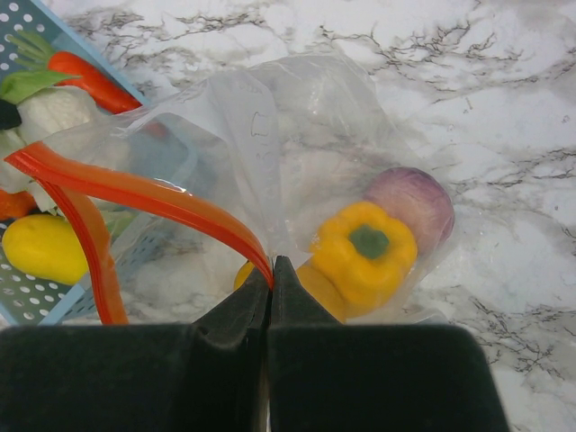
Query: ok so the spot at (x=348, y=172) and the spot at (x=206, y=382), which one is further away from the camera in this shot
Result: The spot at (x=348, y=172).
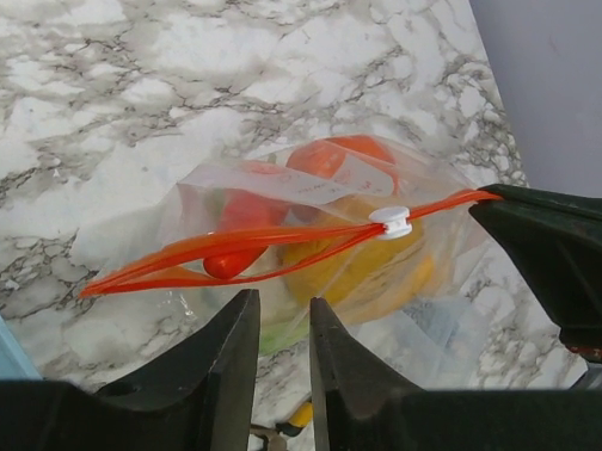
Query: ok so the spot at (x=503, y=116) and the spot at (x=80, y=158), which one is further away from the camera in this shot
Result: The spot at (x=503, y=116).
